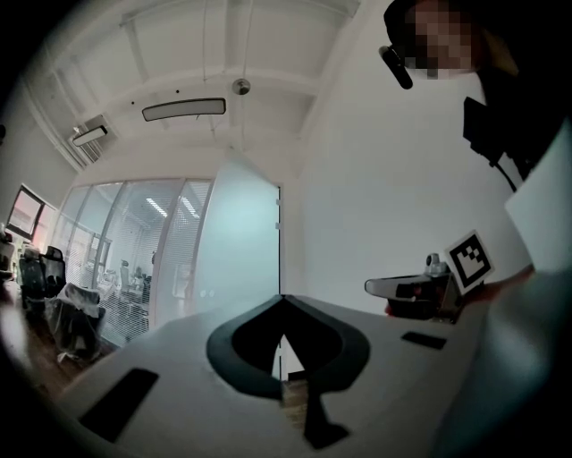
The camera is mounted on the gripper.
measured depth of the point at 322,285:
104cm
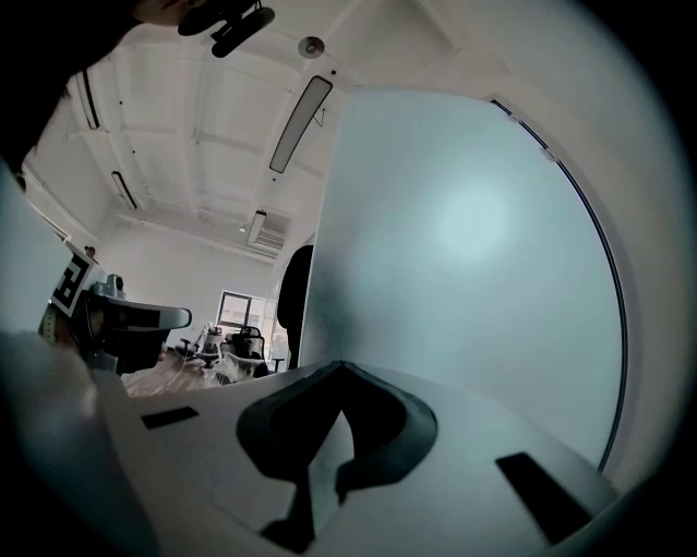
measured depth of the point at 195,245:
344cm
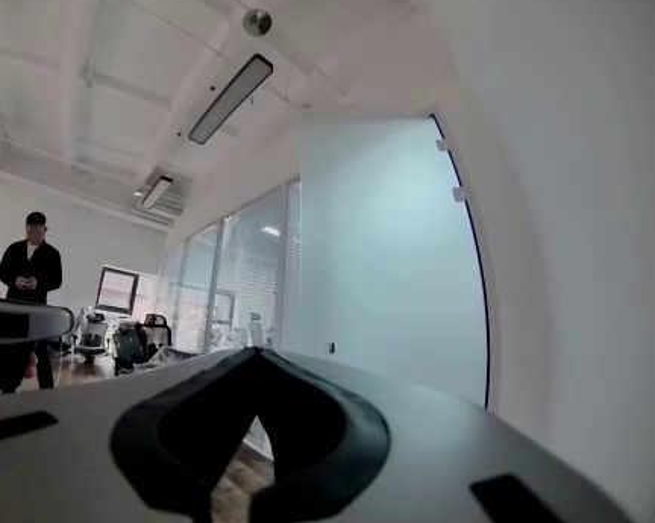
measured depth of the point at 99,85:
138cm
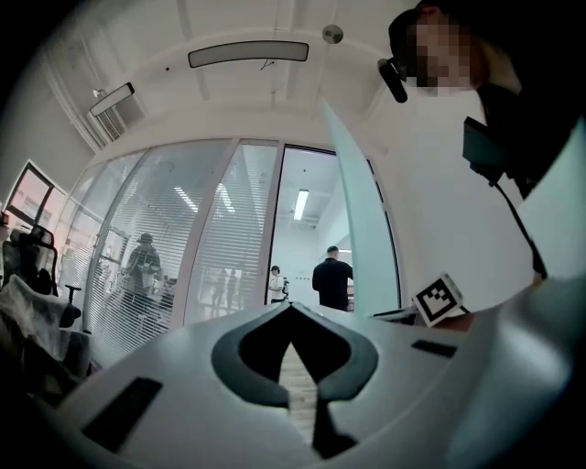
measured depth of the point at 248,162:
104cm
